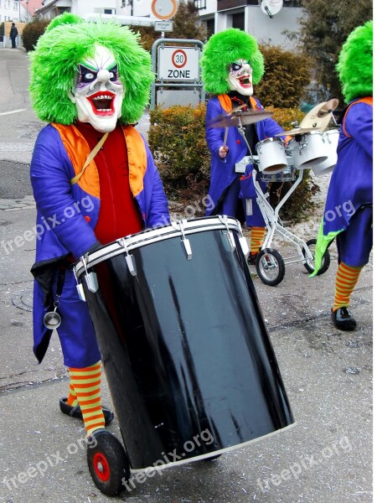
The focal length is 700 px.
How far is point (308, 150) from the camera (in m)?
5.15
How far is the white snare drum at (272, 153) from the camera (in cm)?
514.8
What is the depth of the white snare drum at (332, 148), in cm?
522.7
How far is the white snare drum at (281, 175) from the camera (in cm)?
544.1
